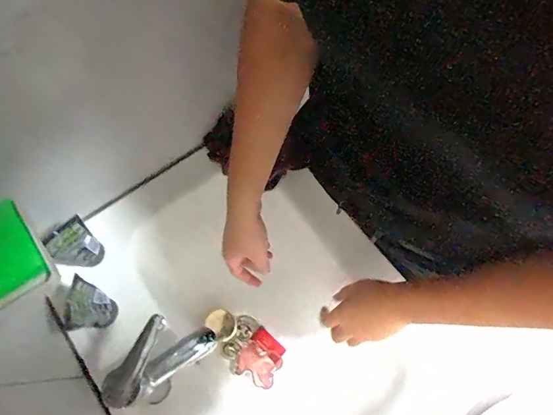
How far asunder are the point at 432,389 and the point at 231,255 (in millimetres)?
363

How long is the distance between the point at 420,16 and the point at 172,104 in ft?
1.333

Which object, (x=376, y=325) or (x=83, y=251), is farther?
(x=83, y=251)

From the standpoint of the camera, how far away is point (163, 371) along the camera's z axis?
1.637ft

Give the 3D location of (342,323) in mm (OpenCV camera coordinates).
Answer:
(93, 163, 564)

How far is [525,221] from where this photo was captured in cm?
34.8

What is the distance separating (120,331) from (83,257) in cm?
20.1

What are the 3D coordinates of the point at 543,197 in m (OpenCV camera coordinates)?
(0.226, -0.008, 0.338)

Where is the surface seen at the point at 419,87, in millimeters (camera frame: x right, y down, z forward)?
(145, -121, 404)

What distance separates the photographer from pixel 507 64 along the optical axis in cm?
34.9

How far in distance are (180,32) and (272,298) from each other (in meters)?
0.486

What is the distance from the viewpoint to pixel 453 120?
0.397 meters

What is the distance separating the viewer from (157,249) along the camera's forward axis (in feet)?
2.321

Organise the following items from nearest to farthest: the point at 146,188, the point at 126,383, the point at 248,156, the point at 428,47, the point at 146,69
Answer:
the point at 428,47 < the point at 126,383 < the point at 248,156 < the point at 146,69 < the point at 146,188

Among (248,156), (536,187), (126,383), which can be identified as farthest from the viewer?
(248,156)

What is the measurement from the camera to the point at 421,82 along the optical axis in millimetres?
398

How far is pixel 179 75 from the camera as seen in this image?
62.2 cm

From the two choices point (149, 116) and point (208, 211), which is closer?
point (149, 116)

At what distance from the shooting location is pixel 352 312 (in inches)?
21.90

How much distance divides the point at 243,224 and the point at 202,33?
29.2 cm

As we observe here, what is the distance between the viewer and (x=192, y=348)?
0.520 m

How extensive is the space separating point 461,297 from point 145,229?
501mm

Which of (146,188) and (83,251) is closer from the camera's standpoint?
(83,251)
